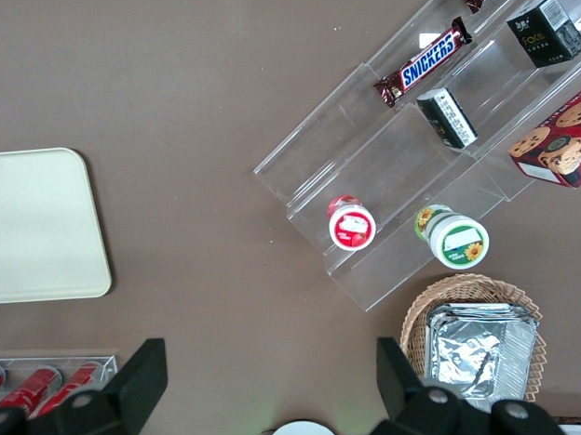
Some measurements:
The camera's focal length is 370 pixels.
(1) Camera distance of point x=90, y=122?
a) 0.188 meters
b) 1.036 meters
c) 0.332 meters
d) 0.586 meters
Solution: d
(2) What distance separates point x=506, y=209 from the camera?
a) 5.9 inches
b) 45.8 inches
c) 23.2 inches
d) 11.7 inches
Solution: c
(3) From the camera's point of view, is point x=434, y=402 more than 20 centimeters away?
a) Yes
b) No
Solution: b
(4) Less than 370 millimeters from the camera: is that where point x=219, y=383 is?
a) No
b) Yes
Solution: a
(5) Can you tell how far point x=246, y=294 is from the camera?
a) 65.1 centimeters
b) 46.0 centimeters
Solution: a
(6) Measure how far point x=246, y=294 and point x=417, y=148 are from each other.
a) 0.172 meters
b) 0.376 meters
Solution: b
